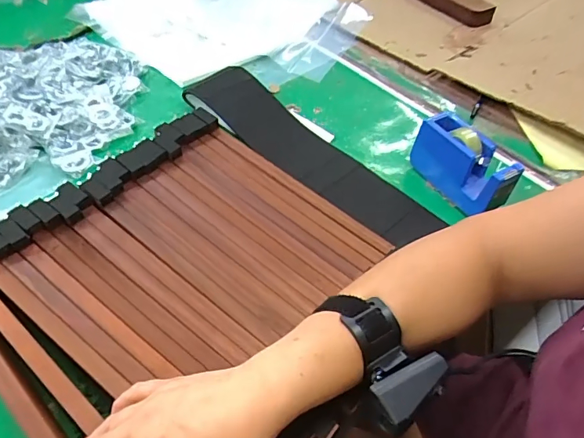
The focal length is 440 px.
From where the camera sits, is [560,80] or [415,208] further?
[560,80]

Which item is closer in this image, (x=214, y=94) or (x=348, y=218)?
(x=348, y=218)

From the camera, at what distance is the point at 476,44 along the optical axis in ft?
2.681

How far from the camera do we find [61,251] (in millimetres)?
431

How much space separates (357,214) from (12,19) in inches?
32.58

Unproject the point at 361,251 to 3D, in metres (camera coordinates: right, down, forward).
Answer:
(0.072, 0.034, 0.460)

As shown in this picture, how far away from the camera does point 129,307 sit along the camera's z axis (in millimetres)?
406

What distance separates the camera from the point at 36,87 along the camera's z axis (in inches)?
25.83

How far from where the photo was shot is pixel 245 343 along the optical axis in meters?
0.393

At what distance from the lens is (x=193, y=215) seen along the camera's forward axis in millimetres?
472

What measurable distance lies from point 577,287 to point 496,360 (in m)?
0.290

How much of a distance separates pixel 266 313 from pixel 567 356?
239 millimetres

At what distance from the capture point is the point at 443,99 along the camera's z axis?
708 millimetres

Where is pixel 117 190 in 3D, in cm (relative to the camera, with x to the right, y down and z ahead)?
(-18.5, -3.0, 47.2)

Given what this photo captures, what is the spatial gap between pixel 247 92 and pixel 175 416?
0.477 metres

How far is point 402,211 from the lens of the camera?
1.772 ft

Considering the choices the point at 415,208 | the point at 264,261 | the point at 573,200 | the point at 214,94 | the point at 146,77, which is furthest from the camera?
the point at 146,77

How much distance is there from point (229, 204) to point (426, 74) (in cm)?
46.3

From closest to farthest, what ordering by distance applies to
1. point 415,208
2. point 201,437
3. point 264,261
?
1. point 201,437
2. point 264,261
3. point 415,208

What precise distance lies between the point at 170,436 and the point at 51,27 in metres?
0.926

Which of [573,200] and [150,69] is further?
[150,69]

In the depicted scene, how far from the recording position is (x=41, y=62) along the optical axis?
684mm

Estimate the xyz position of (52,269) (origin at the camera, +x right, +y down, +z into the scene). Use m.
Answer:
(-0.224, 0.048, 0.419)
